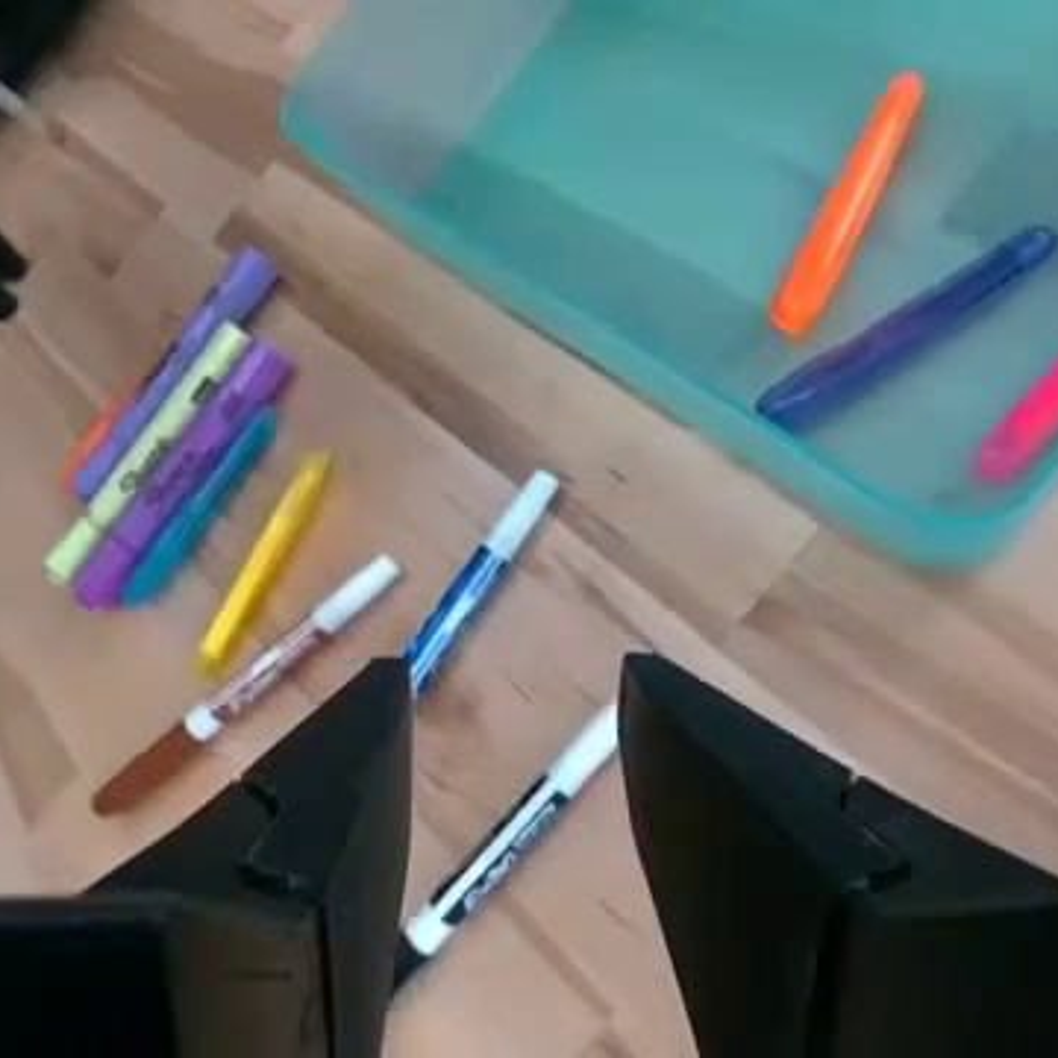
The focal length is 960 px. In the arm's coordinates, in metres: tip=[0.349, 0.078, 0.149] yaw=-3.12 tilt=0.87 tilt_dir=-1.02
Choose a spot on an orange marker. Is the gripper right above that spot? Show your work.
Orange marker: at (818, 265)
Spot straight below the gripper: (803, 797)
Gap right in the image ≈ 0.024 m
Gap up in the image ≈ 0.145 m
Image right, in the arm's axes = (cos(yaw), sin(yaw)) = (cos(-3.12), sin(-3.12)) = (-1.000, -0.022)
Image up, in the arm's axes = (-sin(yaw), cos(yaw)) = (0.022, -1.000)
Move = gap right × image right + gap up × image up = 0.024 × (-1.000, -0.022) + 0.145 × (0.022, -1.000) = (-0.021, -0.146) m
New position = tip + move = (0.349, 0.078) + (-0.021, -0.146) = (0.328, -0.068) m
Distance to move = √((-0.021)² + (-0.146)²) = 0.148 m
Lined up (within 0.02 m)? 0.148 ≥ 0.02, so no
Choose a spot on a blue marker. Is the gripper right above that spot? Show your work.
Blue marker: at (471, 586)
Spot straight below the gripper: (803, 797)
Gap right in the image ≈ -0.085 m
Gap up in the image ≈ 0.065 m
Image right, in the arm's axes = (cos(yaw), sin(yaw)) = (cos(-3.12), sin(-3.12)) = (-1.000, -0.022)
Image up, in the arm's axes = (-sin(yaw), cos(yaw)) = (0.022, -1.000)
Move = gap right × image right + gap up × image up = -0.085 × (-1.000, -0.022) + 0.065 × (0.022, -1.000) = (0.086, -0.063) m
New position = tip + move = (0.349, 0.078) + (0.086, -0.063) = (0.435, 0.015) m
Distance to move = √(0.086² + (-0.063)²) = 0.107 m
Lined up (within 0.02 m)? 0.107 ≥ 0.02, so no
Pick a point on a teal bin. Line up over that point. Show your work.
Teal bin: at (598, 145)
Spot straight below the gripper: (803, 797)
Gap right in the image ≈ -0.038 m
Gap up in the image ≈ 0.219 m
Image right, in the arm's axes = (cos(yaw), sin(yaw)) = (cos(-3.12), sin(-3.12)) = (-1.000, -0.022)
Image up, in the arm's axes = (-sin(yaw), cos(yaw)) = (0.022, -1.000)
Move = gap right × image right + gap up × image up = -0.038 × (-1.000, -0.022) + 0.219 × (0.022, -1.000) = (0.043, -0.218) m
New position = tip + move = (0.349, 0.078) + (0.043, -0.218) = (0.392, -0.140) m
Distance to move = √(0.043² + (-0.218)²) = 0.222 m
Lined up to begin with (within 0.02 m)? 0.222 ≥ 0.02, so no
